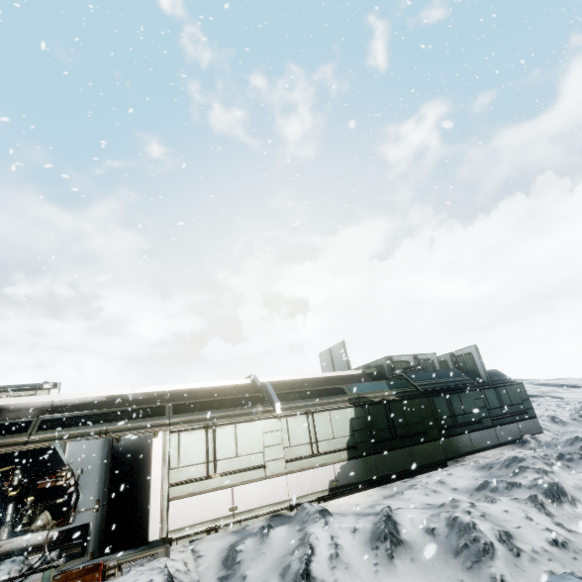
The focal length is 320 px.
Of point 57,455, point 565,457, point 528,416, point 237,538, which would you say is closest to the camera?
point 237,538

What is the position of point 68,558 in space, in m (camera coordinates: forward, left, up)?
(8.48, 5.67, -6.89)

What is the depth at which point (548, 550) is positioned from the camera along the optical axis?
642 cm

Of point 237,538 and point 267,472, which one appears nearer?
point 237,538

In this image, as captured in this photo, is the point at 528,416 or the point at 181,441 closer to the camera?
the point at 181,441

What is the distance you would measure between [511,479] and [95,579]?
1164 centimetres

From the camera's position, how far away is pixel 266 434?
36.0ft

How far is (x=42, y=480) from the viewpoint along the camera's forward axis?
48.4 ft

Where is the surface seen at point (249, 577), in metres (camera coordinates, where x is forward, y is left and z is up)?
(6.82, 0.84, -6.03)

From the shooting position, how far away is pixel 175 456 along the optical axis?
9730mm

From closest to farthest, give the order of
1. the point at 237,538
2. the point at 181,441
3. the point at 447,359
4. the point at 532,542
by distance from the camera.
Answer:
the point at 532,542 < the point at 237,538 < the point at 181,441 < the point at 447,359

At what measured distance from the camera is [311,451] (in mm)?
11304

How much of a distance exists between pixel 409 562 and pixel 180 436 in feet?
22.4

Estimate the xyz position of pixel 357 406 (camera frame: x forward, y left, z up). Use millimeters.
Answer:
(12730, -2708, -4668)

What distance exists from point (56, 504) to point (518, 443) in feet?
70.2

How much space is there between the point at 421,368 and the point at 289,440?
956cm

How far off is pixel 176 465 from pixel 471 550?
7.76m

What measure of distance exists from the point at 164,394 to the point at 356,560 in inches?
347

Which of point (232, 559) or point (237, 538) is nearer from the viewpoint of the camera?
point (232, 559)

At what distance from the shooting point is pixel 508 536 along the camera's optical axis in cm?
672

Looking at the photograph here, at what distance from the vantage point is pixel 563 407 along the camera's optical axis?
2508 cm

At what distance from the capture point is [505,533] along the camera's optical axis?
6788mm

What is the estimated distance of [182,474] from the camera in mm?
9616
